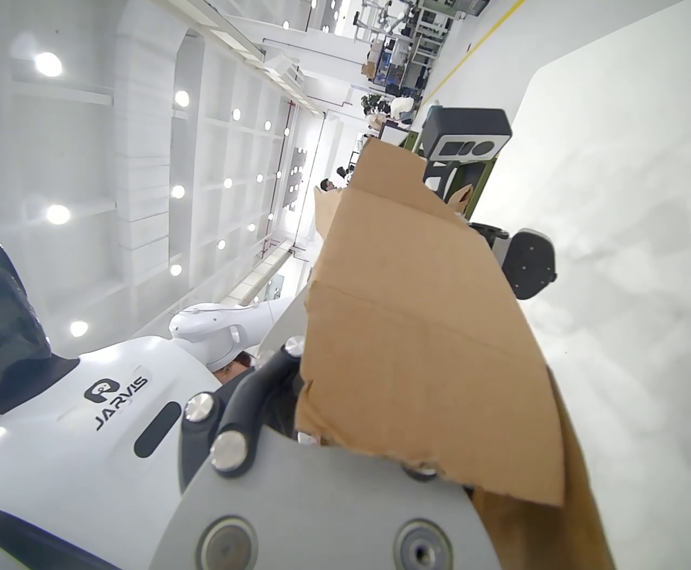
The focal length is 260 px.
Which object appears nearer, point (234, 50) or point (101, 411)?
point (101, 411)

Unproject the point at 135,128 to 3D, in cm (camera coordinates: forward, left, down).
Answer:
(354.5, 286.1, -207.4)

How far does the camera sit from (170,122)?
4.002 meters

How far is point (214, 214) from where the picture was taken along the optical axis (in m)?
5.505

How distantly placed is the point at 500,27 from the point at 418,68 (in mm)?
3104

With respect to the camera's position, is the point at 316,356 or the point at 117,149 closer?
the point at 316,356

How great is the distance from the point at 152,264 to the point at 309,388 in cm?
535.5

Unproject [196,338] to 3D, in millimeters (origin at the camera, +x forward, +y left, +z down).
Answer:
(497, 270, 126)

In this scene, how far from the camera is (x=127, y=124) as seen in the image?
342.0cm

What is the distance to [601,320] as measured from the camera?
254 millimetres

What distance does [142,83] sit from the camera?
3.427 metres

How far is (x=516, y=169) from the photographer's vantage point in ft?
1.577

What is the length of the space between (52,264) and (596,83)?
4.987 meters

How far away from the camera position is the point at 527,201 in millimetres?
428

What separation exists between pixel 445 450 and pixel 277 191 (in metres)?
7.763

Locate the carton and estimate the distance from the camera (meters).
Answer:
(421, 351), 0.073 meters

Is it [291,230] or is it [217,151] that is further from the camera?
[291,230]

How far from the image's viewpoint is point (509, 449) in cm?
6.1
